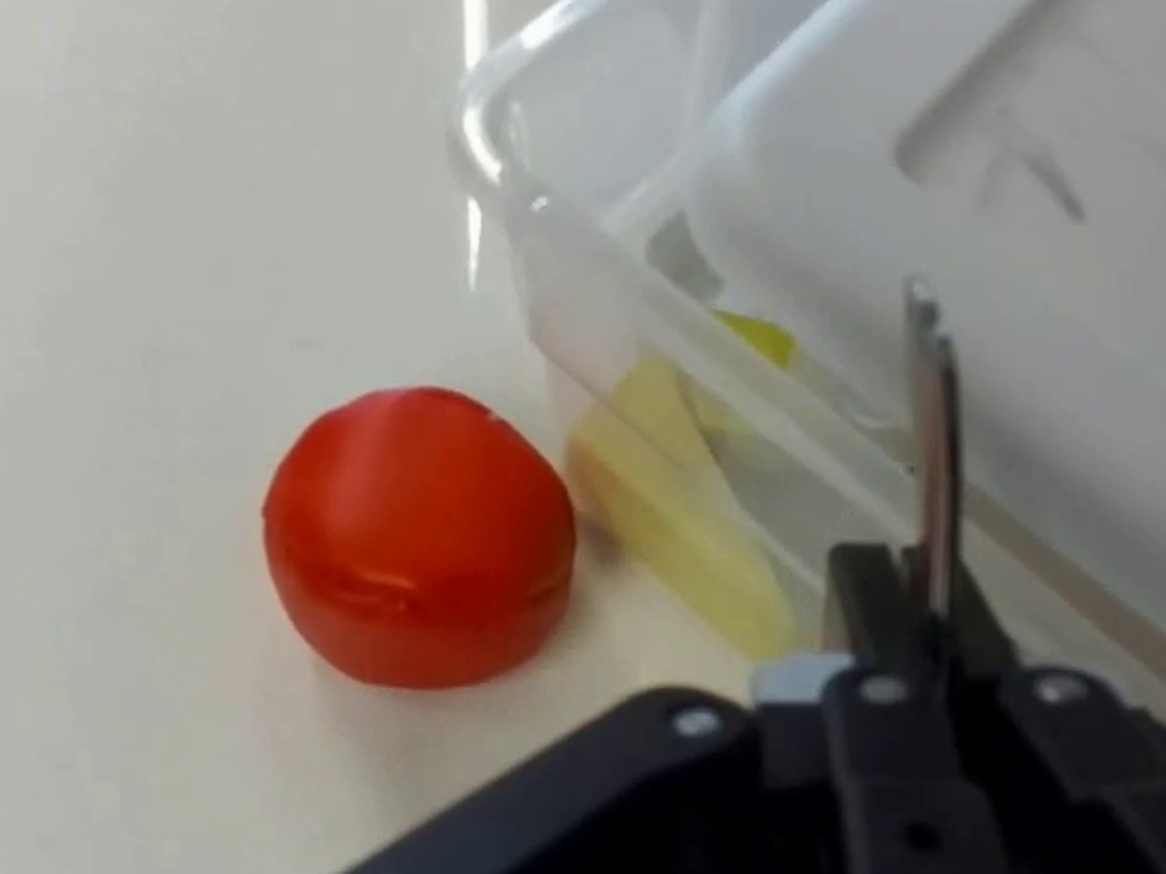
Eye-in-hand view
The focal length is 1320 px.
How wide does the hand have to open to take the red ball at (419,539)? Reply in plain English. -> Probably around 5.7 centimetres.
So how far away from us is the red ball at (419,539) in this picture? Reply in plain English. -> 23.3 centimetres.
